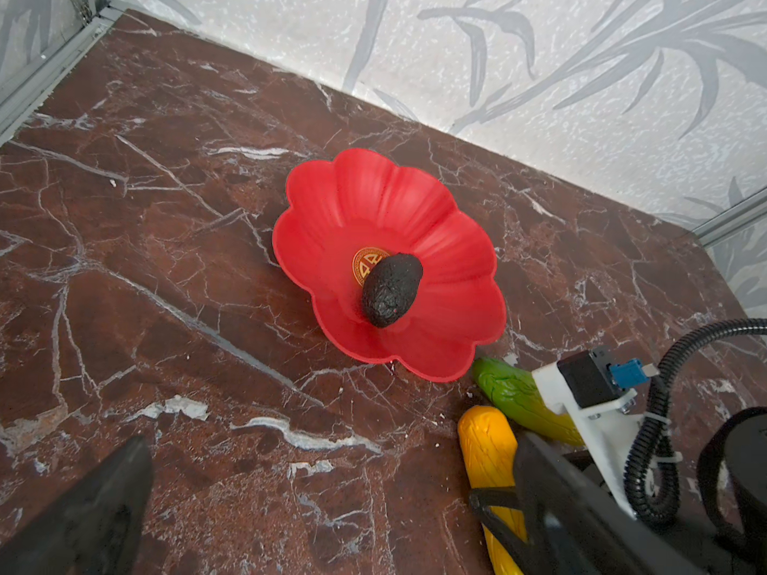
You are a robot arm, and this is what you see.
Going straight to the dark avocado from the green-yellow mango, does the wrist move toward the image's right or left side?
left

Which edge of the image, left or right, is the gripper closer to than the green-yellow mango is?
left

Splitting the photo into two halves along a vertical line through the gripper, is the dark avocado found in the right or left part?
right

